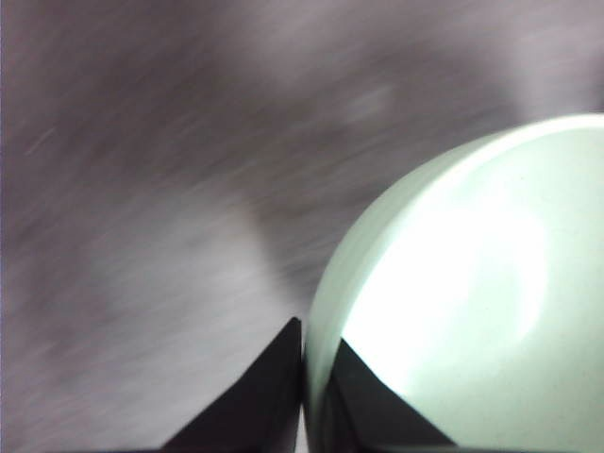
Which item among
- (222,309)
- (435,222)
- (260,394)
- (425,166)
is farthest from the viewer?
(222,309)

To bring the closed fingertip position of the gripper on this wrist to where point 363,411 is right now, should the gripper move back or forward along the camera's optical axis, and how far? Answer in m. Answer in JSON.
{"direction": "back", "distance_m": 0.048}

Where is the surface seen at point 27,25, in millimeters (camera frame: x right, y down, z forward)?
(-94, -68, 143)

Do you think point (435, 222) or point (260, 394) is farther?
point (435, 222)

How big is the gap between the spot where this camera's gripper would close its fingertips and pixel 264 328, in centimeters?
6.1

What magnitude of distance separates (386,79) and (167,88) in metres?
0.088

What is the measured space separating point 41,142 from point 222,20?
77 millimetres

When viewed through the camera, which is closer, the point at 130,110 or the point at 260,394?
the point at 260,394

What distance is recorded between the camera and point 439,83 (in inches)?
7.36

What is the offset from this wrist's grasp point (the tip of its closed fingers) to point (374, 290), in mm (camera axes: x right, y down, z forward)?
(21, -8, 20)

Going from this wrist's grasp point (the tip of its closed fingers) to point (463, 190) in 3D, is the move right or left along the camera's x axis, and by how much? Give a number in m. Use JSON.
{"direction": "right", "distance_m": 0.050}

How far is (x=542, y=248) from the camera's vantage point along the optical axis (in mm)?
151

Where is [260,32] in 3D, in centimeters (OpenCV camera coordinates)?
(-1.9, -7.4, 16.3)

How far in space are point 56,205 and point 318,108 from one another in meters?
0.104

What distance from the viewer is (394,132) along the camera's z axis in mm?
184

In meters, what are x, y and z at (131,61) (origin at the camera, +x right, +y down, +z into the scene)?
(-0.063, -0.059, 0.153)

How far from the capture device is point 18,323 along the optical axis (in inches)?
6.07

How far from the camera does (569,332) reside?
15.3 cm

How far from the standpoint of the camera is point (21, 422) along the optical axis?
158 mm

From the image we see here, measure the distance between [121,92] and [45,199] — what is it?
4.6 cm

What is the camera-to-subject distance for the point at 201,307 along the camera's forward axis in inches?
6.75

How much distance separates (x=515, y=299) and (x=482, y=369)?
2.8cm

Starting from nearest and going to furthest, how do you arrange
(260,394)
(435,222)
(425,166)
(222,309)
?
(260,394) < (425,166) < (435,222) < (222,309)

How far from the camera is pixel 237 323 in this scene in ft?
0.578

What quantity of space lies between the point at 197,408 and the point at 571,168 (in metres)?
0.161

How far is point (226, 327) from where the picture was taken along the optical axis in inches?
6.90

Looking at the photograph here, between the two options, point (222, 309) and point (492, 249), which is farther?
point (222, 309)
